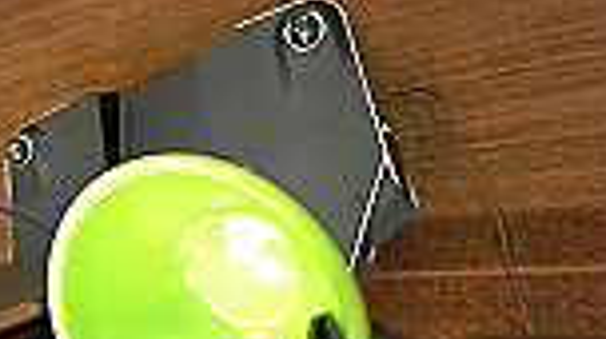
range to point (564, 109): 63.2cm
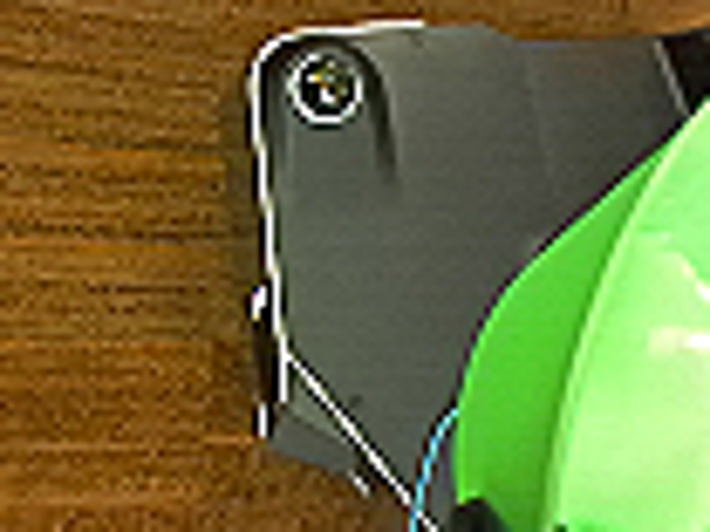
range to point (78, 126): 70.8cm
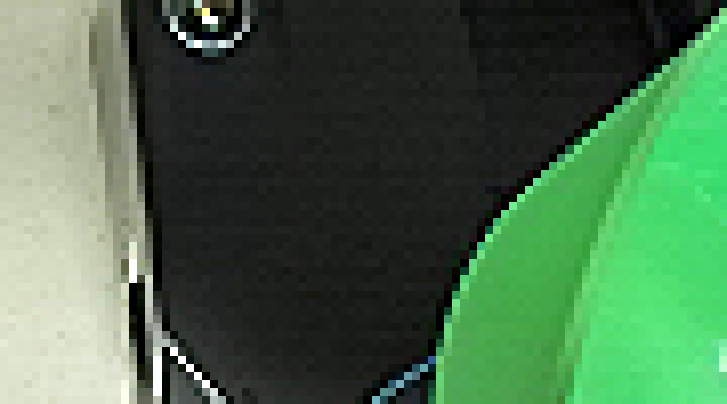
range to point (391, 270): 45.4cm
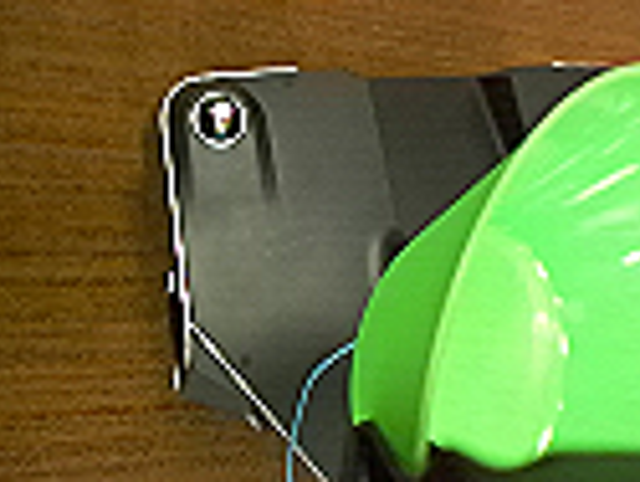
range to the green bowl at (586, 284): 20.9cm
